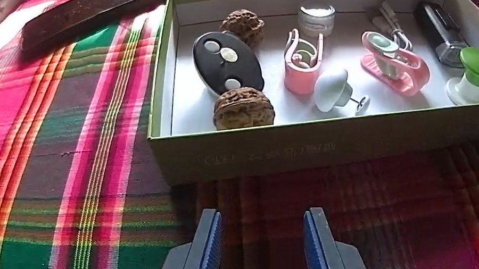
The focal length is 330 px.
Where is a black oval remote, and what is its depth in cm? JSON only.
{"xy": [227, 65], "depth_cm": 17.5}
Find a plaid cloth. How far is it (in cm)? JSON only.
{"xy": [38, 194], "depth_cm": 14.9}
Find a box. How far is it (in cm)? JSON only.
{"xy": [304, 139], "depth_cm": 13.4}
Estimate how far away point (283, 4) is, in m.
0.24
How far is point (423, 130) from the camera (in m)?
0.14
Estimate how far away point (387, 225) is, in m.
0.14
